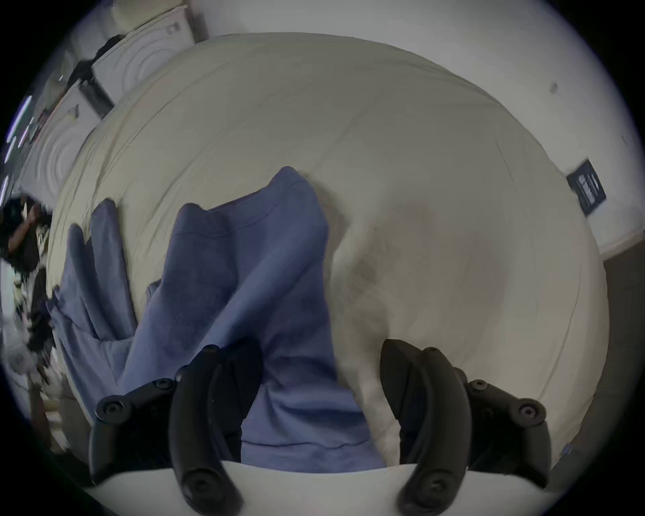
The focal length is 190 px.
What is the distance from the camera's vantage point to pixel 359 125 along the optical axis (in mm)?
158

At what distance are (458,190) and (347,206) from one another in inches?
4.44

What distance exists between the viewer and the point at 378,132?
15.6 centimetres

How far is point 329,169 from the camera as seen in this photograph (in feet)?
0.474

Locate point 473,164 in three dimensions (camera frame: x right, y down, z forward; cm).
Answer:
(17.1, -10.7, 15.4)

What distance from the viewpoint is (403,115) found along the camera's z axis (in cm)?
16.5

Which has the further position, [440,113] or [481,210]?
[440,113]

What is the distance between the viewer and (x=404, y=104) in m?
0.173

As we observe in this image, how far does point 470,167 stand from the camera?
0.500 ft

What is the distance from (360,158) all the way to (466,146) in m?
0.150

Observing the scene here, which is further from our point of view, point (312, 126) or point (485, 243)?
point (312, 126)

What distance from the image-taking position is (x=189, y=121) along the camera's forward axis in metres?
0.169

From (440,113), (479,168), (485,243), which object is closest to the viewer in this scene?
(485,243)

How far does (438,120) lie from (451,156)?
0.220 feet

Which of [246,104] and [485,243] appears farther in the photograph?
[246,104]

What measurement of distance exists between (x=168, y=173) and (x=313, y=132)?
0.529 feet

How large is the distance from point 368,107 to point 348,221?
15.0cm

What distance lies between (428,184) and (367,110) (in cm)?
11.0

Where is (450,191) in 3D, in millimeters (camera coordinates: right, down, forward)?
(117, -62, 143)

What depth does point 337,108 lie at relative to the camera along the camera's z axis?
164 millimetres

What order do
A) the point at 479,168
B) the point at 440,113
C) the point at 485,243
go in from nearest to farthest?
the point at 485,243, the point at 479,168, the point at 440,113

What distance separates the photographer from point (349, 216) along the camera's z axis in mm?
136

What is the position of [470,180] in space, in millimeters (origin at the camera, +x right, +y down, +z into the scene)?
(153, -81, 148)
